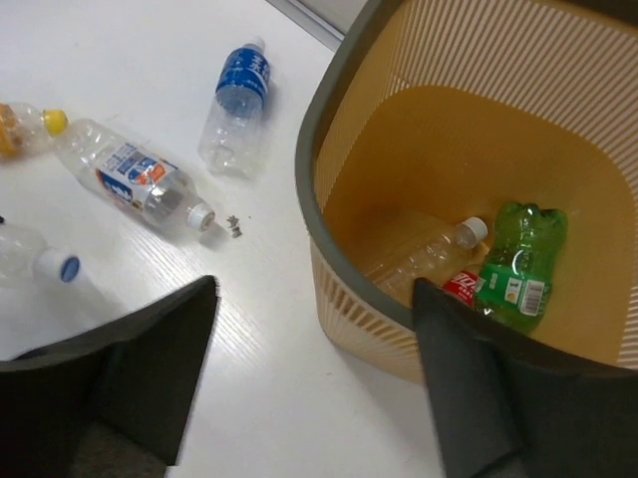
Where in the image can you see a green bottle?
(517, 264)

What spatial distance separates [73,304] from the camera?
42.4cm

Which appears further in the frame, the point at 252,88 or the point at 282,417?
the point at 252,88

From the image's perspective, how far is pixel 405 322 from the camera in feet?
0.53

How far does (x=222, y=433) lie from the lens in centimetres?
38.7

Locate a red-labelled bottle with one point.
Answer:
(461, 287)

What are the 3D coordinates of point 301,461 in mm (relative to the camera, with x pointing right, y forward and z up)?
(-26, 384, -223)

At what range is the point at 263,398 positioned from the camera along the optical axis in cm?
40.4

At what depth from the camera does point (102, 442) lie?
2.92 inches

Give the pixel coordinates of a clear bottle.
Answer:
(424,253)

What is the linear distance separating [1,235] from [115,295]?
152 millimetres

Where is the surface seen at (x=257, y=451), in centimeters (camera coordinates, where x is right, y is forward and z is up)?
(-7.0, 38.4, -21.3)

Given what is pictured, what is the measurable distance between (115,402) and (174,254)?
403mm

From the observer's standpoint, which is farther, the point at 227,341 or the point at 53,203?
the point at 53,203

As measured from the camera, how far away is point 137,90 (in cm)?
54.8

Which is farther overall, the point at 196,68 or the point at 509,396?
the point at 196,68

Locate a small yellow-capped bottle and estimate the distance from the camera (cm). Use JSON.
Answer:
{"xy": [20, 129], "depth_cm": 47.3}

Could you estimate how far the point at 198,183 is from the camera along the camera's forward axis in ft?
1.64

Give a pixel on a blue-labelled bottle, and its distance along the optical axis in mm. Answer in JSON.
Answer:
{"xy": [234, 105], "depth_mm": 515}

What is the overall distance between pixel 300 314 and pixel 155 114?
13.47 inches

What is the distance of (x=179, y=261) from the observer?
1.491 ft

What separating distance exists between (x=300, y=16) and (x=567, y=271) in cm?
55.6
